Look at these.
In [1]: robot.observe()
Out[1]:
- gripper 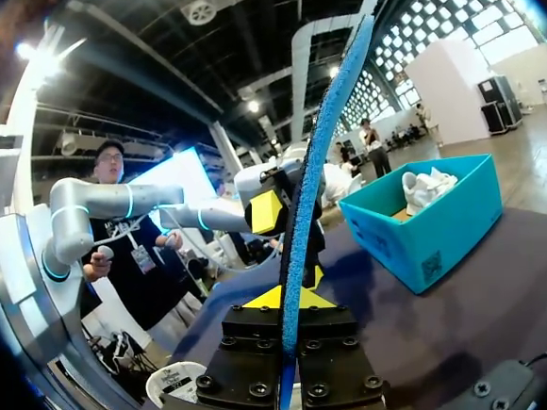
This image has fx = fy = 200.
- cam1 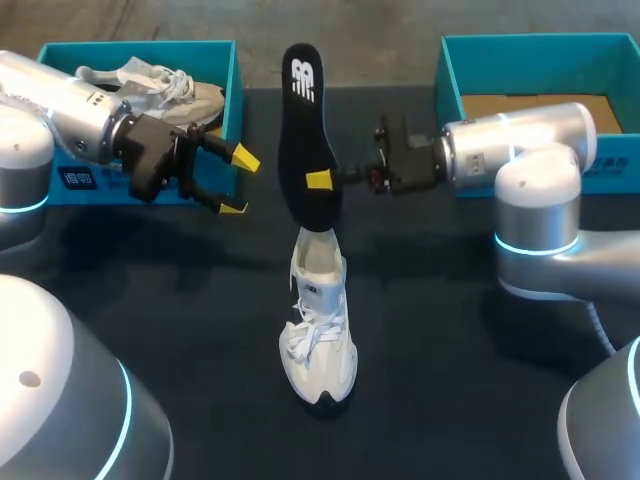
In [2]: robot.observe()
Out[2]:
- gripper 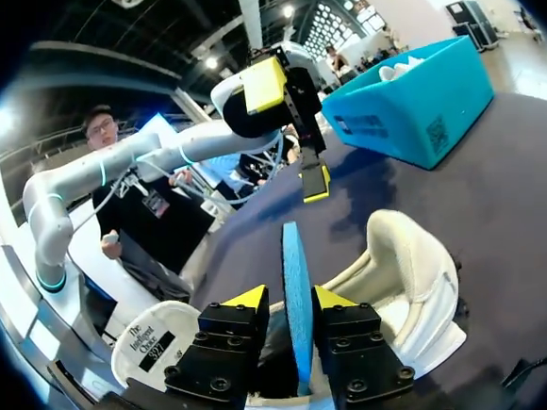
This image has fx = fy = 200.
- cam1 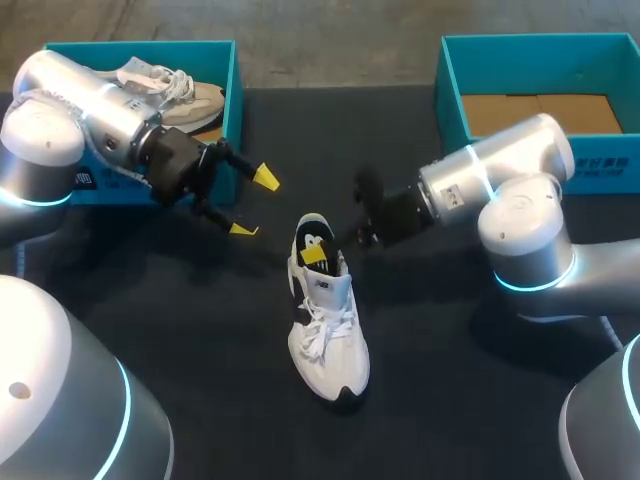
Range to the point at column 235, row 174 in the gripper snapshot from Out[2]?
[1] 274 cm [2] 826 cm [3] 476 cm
1
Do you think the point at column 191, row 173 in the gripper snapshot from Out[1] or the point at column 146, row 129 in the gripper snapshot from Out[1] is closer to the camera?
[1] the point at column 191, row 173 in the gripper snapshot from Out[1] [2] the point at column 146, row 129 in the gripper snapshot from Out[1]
1
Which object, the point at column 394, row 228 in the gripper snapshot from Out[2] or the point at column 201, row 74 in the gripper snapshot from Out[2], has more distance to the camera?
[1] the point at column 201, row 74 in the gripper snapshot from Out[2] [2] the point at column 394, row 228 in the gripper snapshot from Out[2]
1
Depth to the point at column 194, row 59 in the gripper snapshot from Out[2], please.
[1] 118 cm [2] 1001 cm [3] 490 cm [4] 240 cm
3
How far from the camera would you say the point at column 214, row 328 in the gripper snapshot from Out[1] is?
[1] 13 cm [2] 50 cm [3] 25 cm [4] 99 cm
2
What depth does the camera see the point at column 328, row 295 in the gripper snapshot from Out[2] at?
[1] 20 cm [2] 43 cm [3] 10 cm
3
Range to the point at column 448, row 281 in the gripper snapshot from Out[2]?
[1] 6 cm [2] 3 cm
1
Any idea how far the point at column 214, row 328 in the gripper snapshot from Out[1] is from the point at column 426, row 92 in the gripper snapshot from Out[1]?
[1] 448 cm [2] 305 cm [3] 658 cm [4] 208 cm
3
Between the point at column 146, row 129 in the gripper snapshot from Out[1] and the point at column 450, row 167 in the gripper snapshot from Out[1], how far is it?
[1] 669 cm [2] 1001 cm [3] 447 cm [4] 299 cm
1
